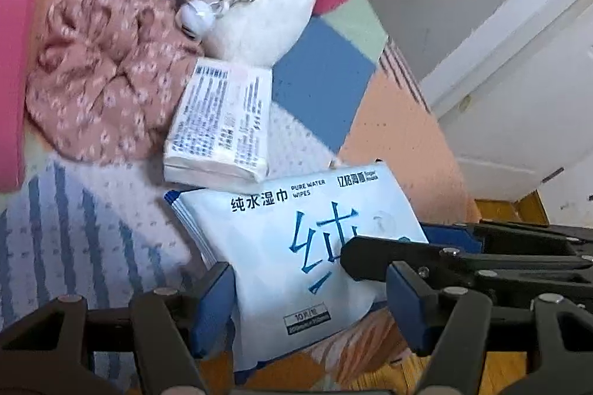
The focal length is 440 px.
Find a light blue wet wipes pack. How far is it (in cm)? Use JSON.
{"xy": [303, 251], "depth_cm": 18.5}
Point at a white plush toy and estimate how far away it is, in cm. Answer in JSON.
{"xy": [257, 0], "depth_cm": 22.0}
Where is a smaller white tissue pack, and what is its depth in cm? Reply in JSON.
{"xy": [220, 126], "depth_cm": 19.0}
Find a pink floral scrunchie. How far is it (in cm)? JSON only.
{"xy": [104, 81], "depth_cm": 17.8}
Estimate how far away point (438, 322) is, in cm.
10.6
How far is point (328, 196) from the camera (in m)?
0.20
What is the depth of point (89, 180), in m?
0.18
